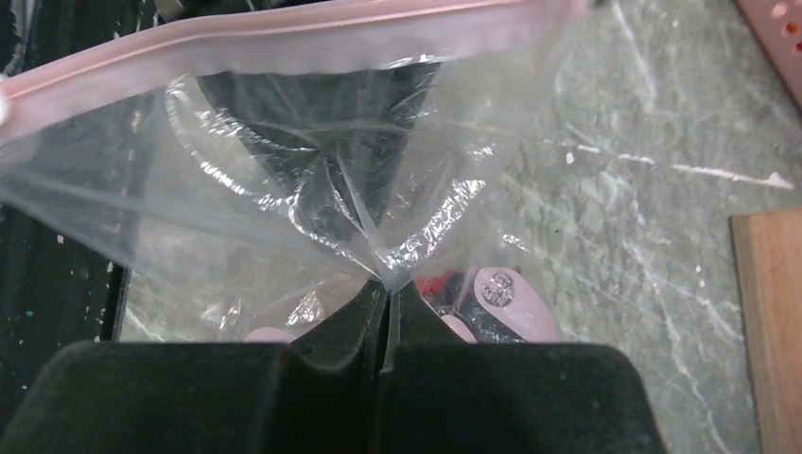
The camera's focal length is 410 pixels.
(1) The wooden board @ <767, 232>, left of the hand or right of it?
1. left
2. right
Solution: 2
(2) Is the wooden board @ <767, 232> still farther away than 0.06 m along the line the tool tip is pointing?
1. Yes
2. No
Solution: 1
